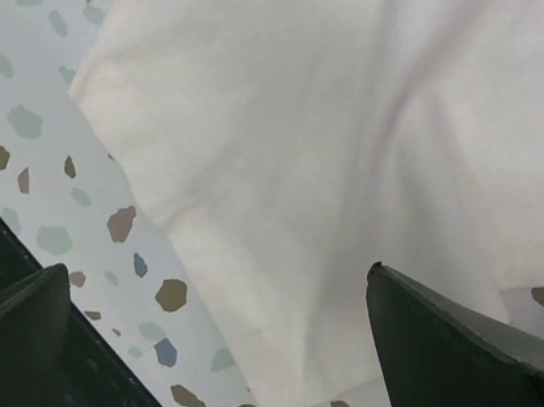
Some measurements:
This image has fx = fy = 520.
Operator: Sideways, where's the white cloth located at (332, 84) compared to the fingertips?
(A) 4 cm left
(B) 4 cm right
Robot: (B)
Operator: How far does the arm still need to advance before the fingertips are even with the white cloth?
(A) 8 cm
(B) 5 cm
Robot: (A)
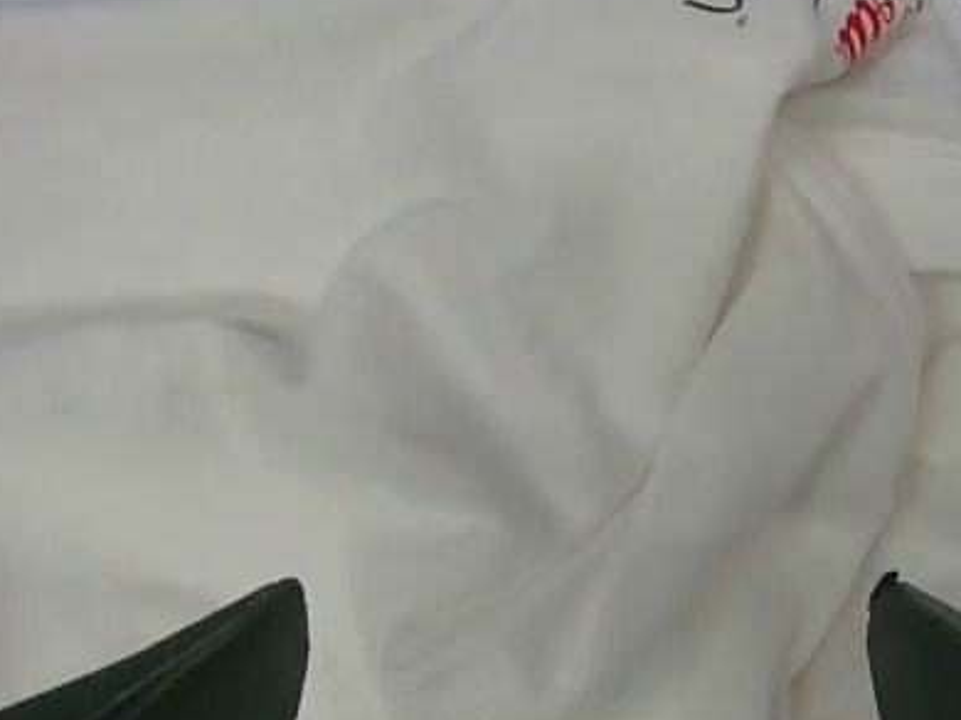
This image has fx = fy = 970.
Operator: Sideways, where's the white cloth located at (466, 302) compared to the fingertips?
(A) 3 cm left
(B) 3 cm right
Robot: (A)
Operator: How far does the arm still need to advance before the fingertips are even with the white cloth?
(A) 23 cm
(B) 12 cm
(C) 3 cm
(D) 6 cm
Robot: (B)
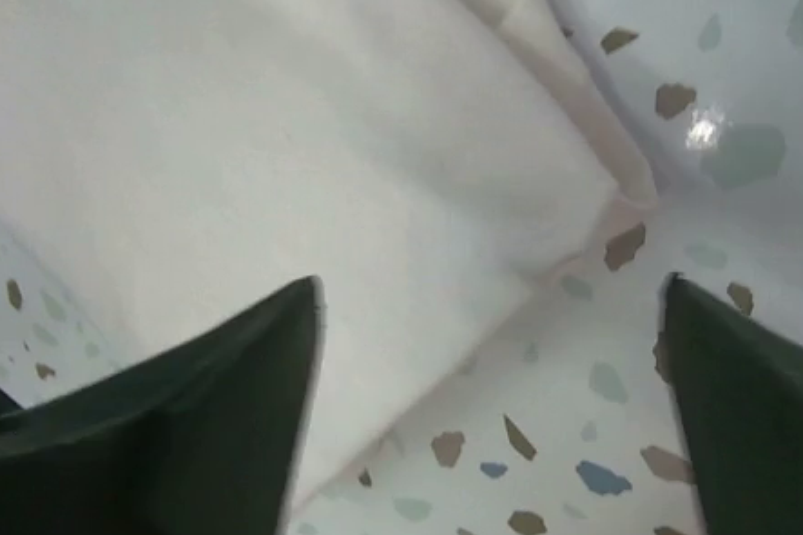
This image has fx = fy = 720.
Operator: Sideways, where's the white cloth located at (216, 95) compared to the fingertips?
(A) 10 cm right
(B) 10 cm left
Robot: (B)
Operator: How far does the arm still need to advance before the fingertips are even with the white cloth?
(A) 7 cm
(B) 11 cm
Robot: (B)
